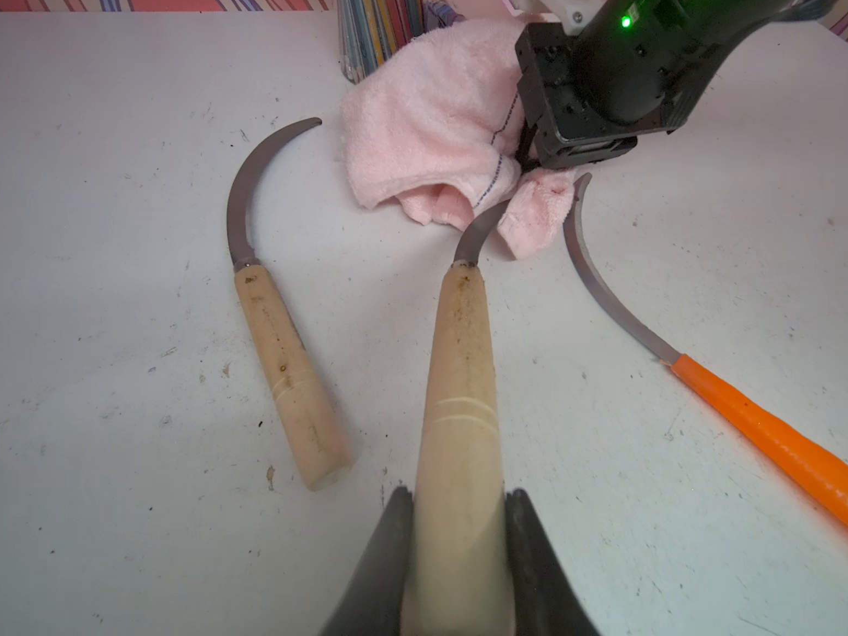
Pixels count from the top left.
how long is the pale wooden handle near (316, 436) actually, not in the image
The estimated length of the pale wooden handle near (316, 436) is 12.7 cm.
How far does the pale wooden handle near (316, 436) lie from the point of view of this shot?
The distance from the camera to the pale wooden handle near (316, 436) is 17.3 cm.
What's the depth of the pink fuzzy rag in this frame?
The z-distance from the camera to the pink fuzzy rag is 23.1 cm.
